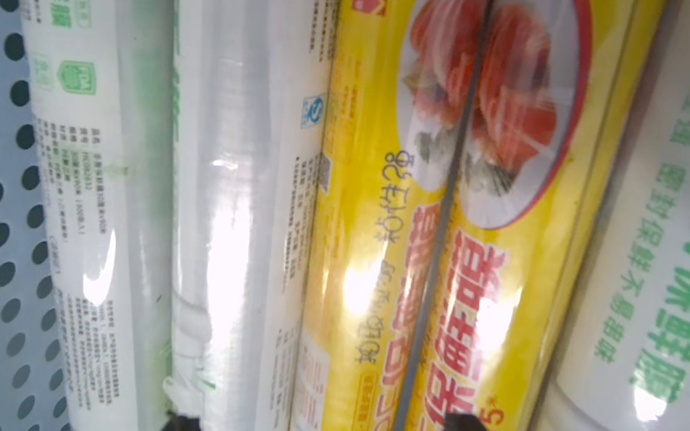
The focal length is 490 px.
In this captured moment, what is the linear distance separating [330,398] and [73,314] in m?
0.094

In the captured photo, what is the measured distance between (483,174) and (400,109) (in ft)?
0.092

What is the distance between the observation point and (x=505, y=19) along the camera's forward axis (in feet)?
0.394

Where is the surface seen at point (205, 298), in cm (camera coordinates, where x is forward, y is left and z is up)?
(15.4, 4.5, -2.4)

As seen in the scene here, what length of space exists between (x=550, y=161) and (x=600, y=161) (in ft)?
0.040

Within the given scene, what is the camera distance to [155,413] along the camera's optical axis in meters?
0.193

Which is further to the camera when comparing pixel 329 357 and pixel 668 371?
pixel 329 357

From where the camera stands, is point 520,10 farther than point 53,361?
No

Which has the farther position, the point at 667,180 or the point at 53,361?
the point at 53,361

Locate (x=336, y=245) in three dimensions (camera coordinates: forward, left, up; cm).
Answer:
(14.7, 0.3, -0.8)

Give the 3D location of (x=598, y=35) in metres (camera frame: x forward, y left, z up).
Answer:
(0.113, -0.057, 0.038)

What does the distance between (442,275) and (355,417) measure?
0.056 metres

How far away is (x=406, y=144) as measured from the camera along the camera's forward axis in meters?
0.130

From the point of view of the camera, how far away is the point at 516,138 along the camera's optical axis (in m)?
0.125

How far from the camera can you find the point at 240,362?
6.48 inches

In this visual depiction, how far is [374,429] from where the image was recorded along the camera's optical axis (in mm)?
175

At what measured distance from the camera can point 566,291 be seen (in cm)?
14.0

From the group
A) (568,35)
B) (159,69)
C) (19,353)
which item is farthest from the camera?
(19,353)

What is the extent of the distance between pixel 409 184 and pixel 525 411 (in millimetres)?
75

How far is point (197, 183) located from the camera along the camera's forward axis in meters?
0.140

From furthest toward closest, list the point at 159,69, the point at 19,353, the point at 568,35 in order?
the point at 19,353 → the point at 159,69 → the point at 568,35

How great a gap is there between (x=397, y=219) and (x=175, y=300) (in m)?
0.080

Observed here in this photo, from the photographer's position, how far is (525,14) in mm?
117
